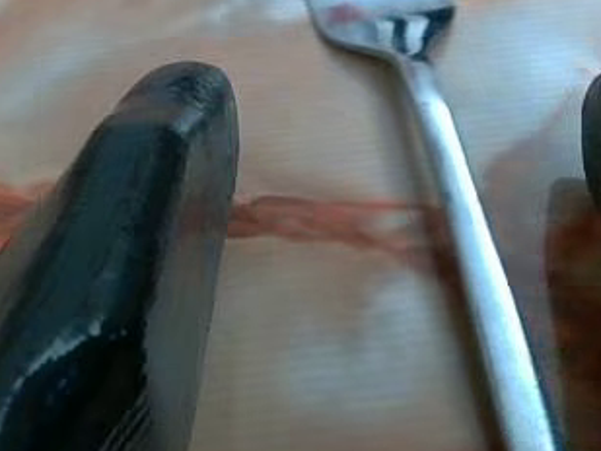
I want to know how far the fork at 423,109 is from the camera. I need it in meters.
Its depth is about 0.110 m.

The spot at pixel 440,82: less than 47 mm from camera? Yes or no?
No.

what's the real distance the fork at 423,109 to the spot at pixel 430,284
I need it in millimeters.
About 26 mm.

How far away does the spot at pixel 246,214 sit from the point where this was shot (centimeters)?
Approximately 10.5 cm.

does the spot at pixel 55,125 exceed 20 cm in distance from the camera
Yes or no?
No.

